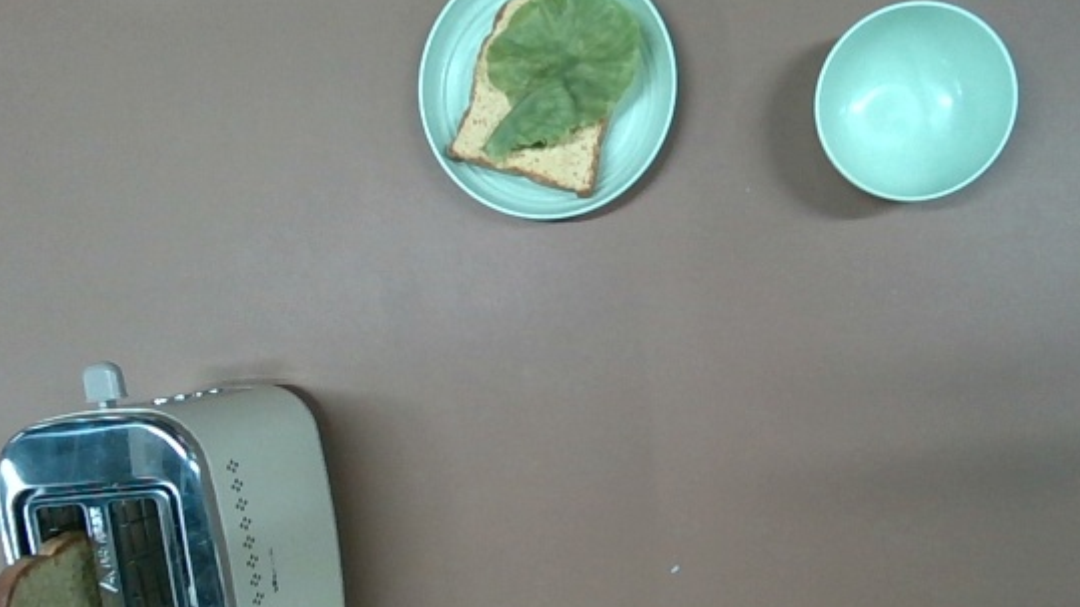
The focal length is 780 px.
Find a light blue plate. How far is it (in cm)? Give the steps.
Pixel: (646, 113)
Edge pixels: (419, 86), (676, 86)
Apparent size = 676 - 419 = 257 px
Actual size ≈ 19.8 cm
Depth = focal length * actual size / apparent size = 780 * 19.8 / 257 = 60.1 cm
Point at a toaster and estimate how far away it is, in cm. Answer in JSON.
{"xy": [195, 493], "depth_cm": 48.7}
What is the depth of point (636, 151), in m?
0.594
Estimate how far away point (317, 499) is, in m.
0.623
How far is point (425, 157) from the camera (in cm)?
62.7
